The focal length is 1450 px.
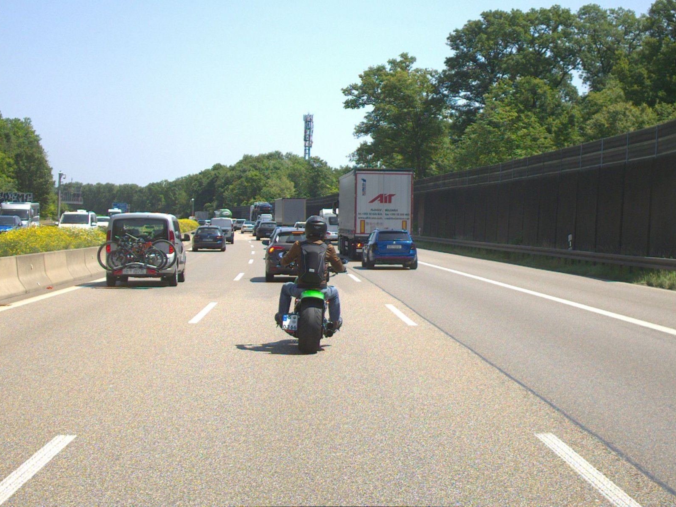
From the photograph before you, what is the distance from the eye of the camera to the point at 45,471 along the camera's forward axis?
8881 millimetres

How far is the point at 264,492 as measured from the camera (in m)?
8.26

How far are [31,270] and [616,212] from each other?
2799 centimetres

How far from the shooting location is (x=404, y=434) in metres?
10.6

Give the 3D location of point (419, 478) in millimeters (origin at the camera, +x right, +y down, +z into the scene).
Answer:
(495, 1352, 8743)

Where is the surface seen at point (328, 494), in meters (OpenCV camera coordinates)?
(-0.05, 1.37, 8.27)

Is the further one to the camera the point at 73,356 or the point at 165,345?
the point at 165,345

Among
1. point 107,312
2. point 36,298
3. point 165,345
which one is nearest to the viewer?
point 165,345

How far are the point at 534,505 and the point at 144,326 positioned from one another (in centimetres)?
1402

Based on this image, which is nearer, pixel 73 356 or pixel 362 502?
pixel 362 502

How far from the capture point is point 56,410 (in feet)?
38.6

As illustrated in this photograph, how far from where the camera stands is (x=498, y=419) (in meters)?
11.5

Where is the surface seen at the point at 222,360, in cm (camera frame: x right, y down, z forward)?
(-131, 119, 1630)

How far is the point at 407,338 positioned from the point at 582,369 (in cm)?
417

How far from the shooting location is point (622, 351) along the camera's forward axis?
1801 centimetres

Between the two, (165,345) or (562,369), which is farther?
(165,345)

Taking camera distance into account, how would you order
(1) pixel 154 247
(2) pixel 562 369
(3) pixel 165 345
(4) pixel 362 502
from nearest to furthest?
(4) pixel 362 502 → (2) pixel 562 369 → (3) pixel 165 345 → (1) pixel 154 247

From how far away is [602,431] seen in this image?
35.4 ft

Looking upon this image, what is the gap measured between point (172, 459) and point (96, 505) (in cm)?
161

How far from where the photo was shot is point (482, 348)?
59.8 ft

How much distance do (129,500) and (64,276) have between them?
91.5 feet

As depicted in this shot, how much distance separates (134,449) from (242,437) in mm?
871

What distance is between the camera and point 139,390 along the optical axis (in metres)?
13.3
